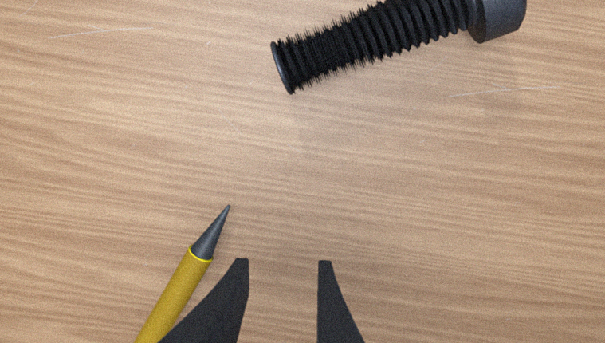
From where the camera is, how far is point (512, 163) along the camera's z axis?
196 mm

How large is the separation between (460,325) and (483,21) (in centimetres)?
12.3

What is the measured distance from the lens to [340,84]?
0.192 metres

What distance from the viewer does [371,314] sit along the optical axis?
0.700 feet

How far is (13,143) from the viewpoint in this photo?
0.670 ft

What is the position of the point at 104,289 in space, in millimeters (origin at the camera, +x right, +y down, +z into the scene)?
(-84, 50, 217)

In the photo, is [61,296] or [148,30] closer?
[148,30]

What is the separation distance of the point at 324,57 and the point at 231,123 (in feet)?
0.158

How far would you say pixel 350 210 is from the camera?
0.667 ft

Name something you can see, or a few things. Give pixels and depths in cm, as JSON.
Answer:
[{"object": "pen", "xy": [178, 289], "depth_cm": 20.3}, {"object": "bolt", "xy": [402, 27], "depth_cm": 16.3}]

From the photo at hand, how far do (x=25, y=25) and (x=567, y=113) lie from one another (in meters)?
0.205

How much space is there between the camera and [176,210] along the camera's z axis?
0.207 m

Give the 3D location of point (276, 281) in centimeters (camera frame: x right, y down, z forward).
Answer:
(-1.1, 4.6, 21.2)

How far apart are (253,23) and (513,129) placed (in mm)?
105

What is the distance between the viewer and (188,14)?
0.189 m

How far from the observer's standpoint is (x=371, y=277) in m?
0.209
